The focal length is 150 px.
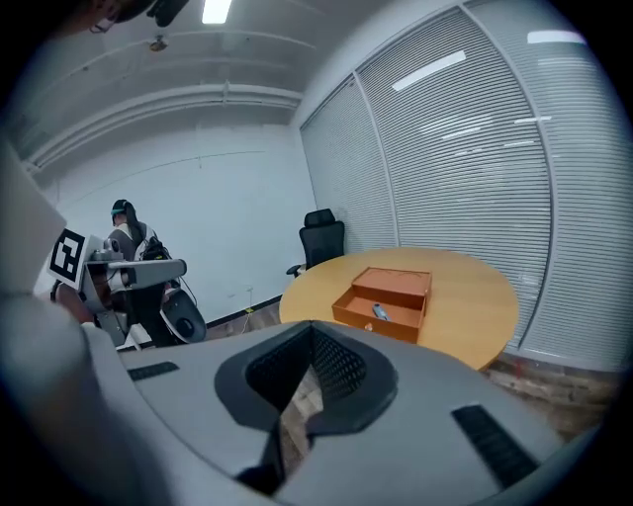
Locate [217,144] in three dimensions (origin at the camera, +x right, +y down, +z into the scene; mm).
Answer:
(-1274, -1359, 1462)

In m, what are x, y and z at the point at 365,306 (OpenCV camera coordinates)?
(0.158, 0.182, 0.450)

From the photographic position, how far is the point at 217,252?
1.639 meters

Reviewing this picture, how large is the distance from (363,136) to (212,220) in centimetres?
185.6

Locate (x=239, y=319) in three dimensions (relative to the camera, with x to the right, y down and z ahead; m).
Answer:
(-1.035, 0.939, 1.781)

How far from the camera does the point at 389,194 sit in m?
1.079

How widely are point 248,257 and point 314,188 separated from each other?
1.258m

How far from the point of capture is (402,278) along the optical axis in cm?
44.7

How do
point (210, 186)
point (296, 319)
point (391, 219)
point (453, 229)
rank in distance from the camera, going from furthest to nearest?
point (210, 186), point (391, 219), point (453, 229), point (296, 319)

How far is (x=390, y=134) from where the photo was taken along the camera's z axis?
0.888m

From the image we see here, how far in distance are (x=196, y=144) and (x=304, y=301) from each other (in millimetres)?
2259

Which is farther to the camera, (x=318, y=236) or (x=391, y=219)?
(x=318, y=236)

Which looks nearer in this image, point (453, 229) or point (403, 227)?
point (453, 229)

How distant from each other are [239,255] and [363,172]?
1692 millimetres

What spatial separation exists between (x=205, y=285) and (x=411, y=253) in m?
2.167

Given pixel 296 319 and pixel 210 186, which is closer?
pixel 296 319

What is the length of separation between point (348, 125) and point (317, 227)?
3.627 ft

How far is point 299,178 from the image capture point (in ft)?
6.725

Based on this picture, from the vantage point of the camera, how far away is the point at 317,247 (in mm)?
1670

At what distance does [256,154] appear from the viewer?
1729 millimetres

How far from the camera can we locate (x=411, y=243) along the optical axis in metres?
1.042

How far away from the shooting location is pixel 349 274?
29.40 inches

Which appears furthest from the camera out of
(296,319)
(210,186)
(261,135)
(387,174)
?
(261,135)
